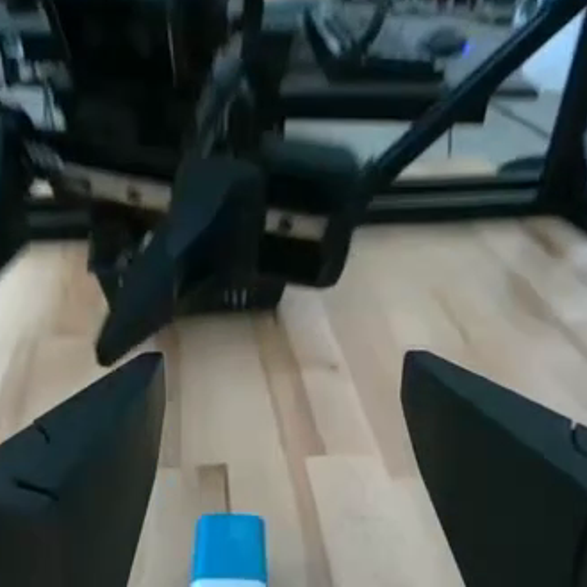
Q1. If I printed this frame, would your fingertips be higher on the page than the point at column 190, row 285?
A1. no

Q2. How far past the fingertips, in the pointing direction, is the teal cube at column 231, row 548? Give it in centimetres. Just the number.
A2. 9.0

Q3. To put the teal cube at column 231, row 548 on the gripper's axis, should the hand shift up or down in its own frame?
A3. down

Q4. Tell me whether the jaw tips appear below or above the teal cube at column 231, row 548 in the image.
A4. above

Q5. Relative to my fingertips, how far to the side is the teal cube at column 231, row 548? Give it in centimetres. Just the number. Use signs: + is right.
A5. -1.2

